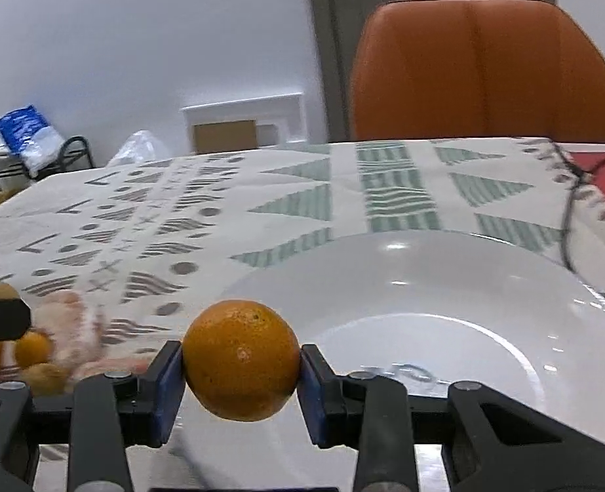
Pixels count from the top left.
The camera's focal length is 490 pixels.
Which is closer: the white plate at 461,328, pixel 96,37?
The white plate at 461,328
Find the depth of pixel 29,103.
1.832 m
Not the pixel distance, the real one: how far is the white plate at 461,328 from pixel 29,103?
2.134 m
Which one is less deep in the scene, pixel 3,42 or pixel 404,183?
Pixel 404,183
